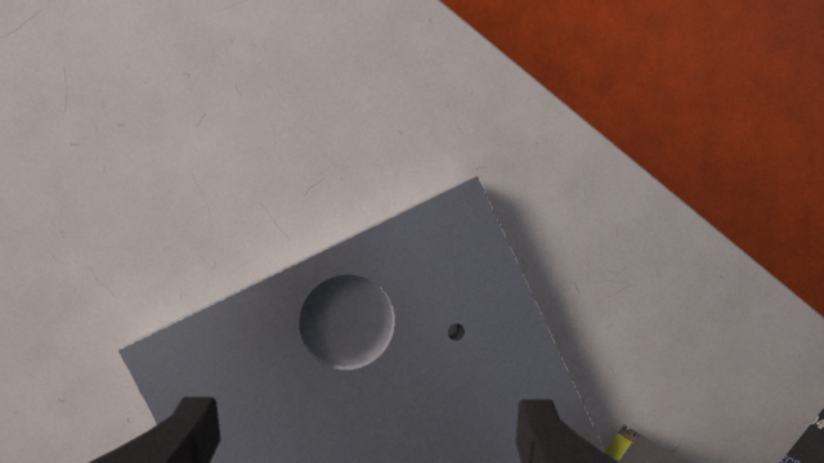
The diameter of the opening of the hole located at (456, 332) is 10 mm.
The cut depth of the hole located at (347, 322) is 8 mm.
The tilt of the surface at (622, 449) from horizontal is 90 deg.
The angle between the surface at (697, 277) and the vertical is 90 deg.
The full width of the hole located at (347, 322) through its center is 51 mm.
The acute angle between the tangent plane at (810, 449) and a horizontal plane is 90 deg.
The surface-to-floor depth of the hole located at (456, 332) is 16 mm.
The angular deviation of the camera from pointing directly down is 10 deg.
